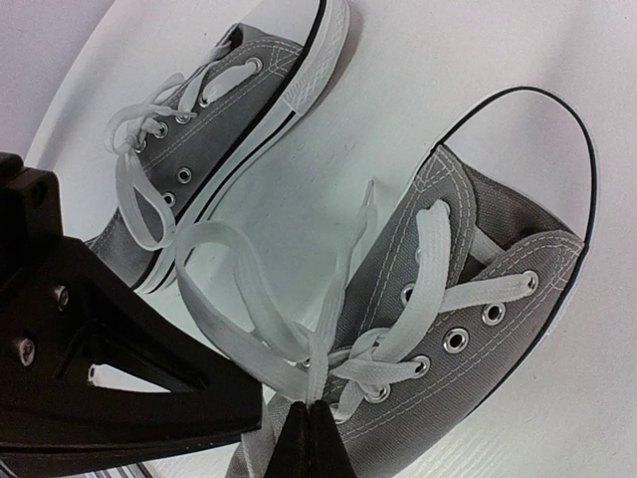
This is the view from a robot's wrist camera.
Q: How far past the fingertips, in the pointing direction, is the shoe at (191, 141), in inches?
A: 4.9
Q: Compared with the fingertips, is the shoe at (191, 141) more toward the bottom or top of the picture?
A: top
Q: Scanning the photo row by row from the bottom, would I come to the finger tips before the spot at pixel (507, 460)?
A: no
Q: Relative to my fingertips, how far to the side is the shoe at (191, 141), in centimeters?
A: 7.0 to the left
